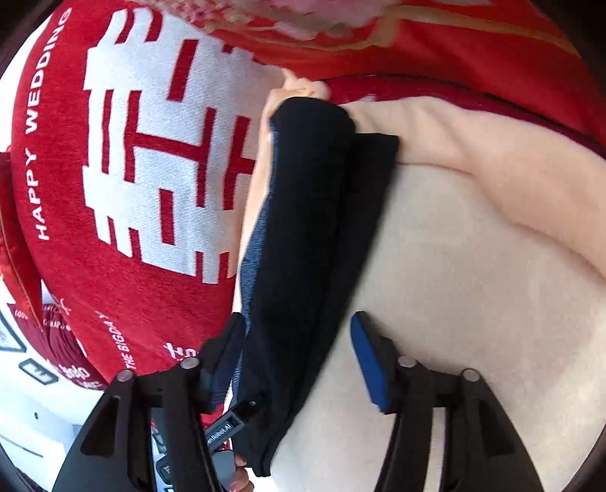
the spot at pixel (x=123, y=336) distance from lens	17.1 inches
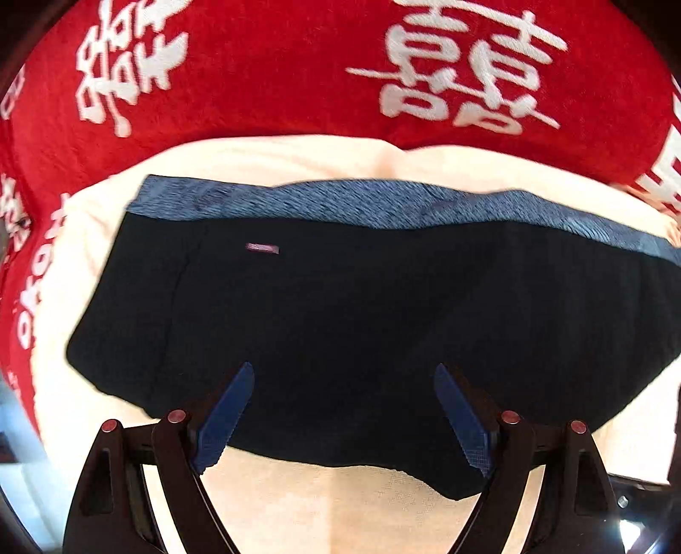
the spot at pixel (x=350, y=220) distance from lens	7.4 inches
